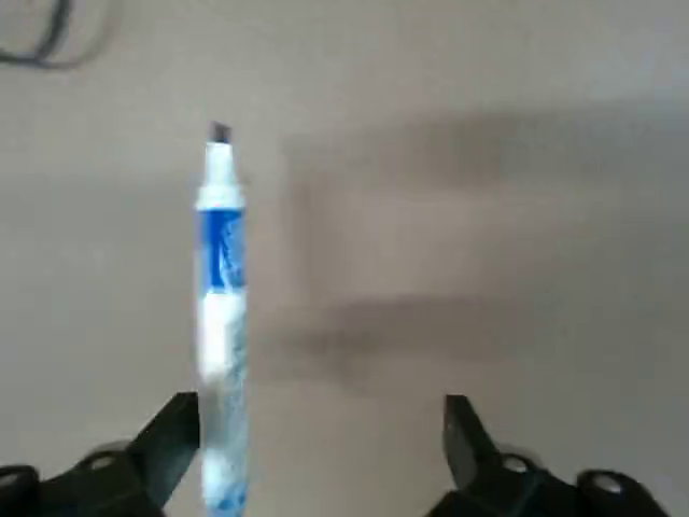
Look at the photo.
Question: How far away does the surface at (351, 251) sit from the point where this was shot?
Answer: around 20.8 cm

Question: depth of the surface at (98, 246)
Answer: around 22.0 cm

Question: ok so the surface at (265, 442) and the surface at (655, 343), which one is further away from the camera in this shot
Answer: the surface at (265, 442)

